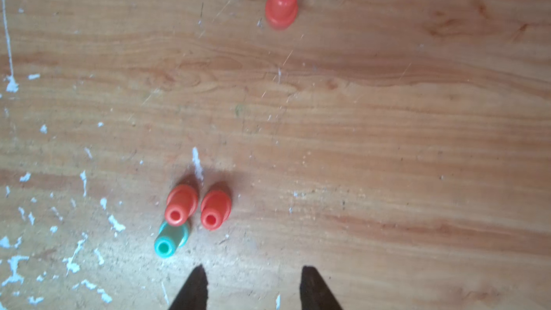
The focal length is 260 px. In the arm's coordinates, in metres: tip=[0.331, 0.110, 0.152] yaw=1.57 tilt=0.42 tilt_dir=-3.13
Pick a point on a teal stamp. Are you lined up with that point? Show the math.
Teal stamp: at (170, 240)
Where the gripper would land: (257, 187)
Error right in the image ≈ -0.067 m
Error up in the image ≈ -0.032 m
Image right, in the arm's axes = (cos(yaw), sin(yaw)) = (cos(1.57), sin(1.57)) = (0.001, 1.000)
Image up, in the arm's axes = (-sin(yaw), cos(yaw)) = (-1.000, 0.001)
Move = error right * image right + error up * image up = -0.067 * (0.001, 1.000) + (-0.032) * (-1.000, 0.001) = (0.032, -0.067) m
New position = tip + move = (0.331, 0.110) + (0.032, -0.067) = (0.363, 0.043) m
Distance to move = sqrt(0.032^2 + (-0.067)^2) = 0.074 m
Lined up (within 0.02 m)? 0.074 >= 0.02, so no
